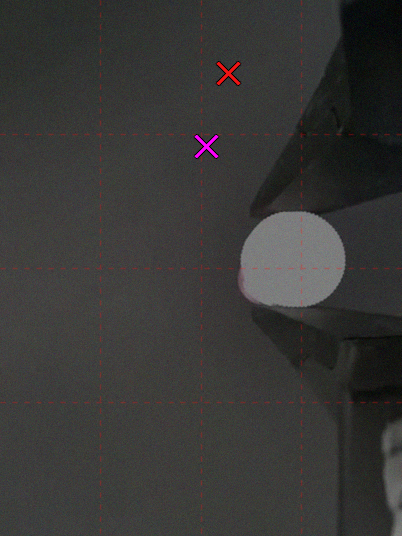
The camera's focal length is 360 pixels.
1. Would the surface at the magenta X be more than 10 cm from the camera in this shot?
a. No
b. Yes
b. Yes
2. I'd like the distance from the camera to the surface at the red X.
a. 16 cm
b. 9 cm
a. 16 cm
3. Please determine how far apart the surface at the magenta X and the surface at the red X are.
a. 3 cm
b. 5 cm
a. 3 cm
